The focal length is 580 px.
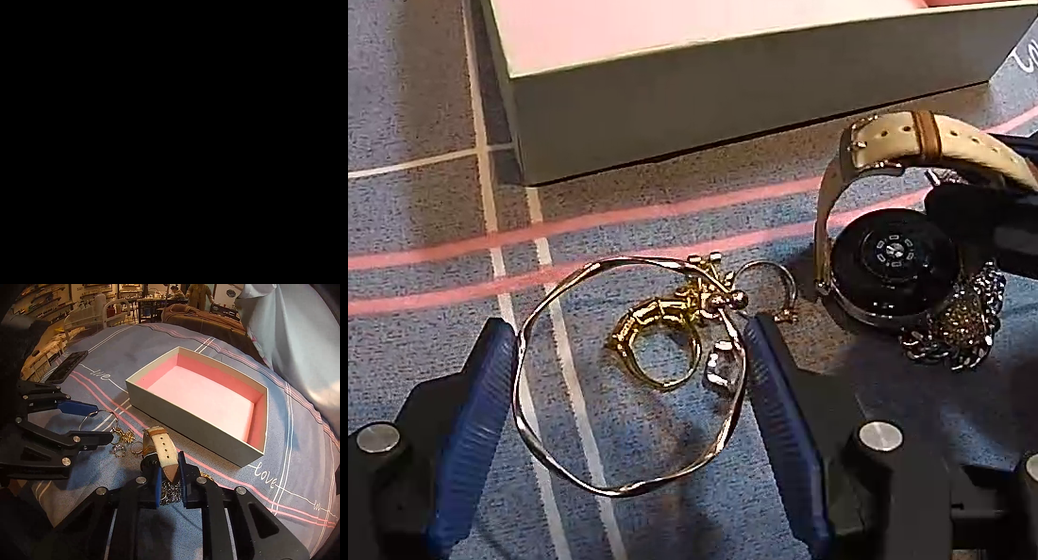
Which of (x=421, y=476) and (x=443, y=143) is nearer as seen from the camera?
(x=421, y=476)

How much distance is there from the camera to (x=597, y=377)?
0.150 metres

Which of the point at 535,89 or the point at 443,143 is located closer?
the point at 535,89

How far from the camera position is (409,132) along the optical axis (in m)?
0.164

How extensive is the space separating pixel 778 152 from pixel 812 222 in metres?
0.027

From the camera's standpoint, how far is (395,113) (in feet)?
0.543

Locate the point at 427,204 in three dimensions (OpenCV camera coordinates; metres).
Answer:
(-0.079, -0.021, 0.158)

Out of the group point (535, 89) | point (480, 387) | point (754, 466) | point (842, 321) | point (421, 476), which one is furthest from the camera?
point (842, 321)

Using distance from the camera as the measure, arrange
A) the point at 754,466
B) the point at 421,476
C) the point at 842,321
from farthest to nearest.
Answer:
the point at 842,321 → the point at 754,466 → the point at 421,476

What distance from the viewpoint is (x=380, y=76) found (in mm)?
169

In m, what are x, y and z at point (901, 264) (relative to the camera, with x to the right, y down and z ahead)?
(0.063, -0.003, 0.167)

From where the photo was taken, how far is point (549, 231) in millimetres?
162

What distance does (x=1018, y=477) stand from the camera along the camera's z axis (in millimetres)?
74

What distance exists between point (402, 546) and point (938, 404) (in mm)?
148

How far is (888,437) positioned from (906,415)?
0.084 m

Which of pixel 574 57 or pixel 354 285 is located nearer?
pixel 354 285

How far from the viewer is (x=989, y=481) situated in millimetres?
78

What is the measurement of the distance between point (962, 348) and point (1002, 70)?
13.6cm

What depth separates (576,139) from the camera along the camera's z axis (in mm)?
151

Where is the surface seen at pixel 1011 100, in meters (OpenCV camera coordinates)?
(0.141, -0.071, 0.216)

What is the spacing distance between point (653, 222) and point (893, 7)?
15.5cm

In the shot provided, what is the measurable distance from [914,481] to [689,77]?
0.111 m

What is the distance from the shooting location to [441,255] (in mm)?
153
